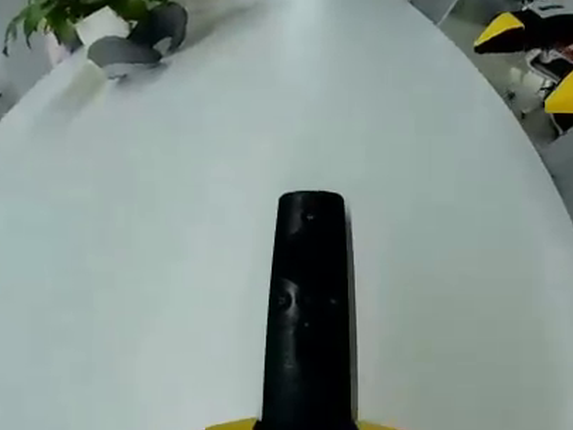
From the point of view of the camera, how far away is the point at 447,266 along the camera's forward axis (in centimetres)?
15.2

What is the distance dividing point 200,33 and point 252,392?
57.3 cm

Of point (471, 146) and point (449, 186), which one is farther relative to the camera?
point (471, 146)

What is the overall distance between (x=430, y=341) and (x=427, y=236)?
0.210 ft

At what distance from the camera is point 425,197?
183mm

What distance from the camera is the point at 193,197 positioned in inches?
7.92

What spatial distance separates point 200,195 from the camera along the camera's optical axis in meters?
0.201

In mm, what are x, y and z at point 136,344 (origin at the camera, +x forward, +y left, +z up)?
(141, 86, -67)

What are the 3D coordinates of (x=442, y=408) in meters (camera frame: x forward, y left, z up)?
(0.105, -0.074, -0.089)

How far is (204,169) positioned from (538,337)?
0.824 feet

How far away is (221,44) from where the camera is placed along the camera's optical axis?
1.317 feet

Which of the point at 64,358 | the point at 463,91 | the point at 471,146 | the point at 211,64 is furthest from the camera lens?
the point at 211,64

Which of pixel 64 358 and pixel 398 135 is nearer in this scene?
pixel 64 358

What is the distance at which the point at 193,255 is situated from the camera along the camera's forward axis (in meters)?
0.172

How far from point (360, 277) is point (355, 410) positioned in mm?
69

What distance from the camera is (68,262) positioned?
0.597ft

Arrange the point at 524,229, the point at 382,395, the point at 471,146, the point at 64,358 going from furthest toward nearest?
the point at 471,146 > the point at 524,229 > the point at 64,358 > the point at 382,395

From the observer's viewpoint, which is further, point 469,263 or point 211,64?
point 211,64

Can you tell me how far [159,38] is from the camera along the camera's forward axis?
40.0cm

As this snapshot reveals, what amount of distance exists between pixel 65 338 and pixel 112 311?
45 mm

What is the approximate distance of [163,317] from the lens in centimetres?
14.9

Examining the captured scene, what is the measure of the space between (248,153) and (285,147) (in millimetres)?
28

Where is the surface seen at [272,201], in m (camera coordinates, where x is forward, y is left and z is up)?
(0.191, 0.009, 0.009)
